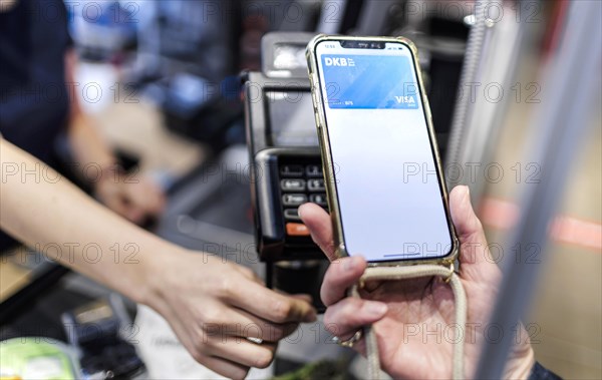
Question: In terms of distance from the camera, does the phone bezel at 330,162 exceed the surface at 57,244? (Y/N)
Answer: N

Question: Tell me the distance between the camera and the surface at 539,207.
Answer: 381 mm

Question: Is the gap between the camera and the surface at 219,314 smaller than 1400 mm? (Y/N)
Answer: Y

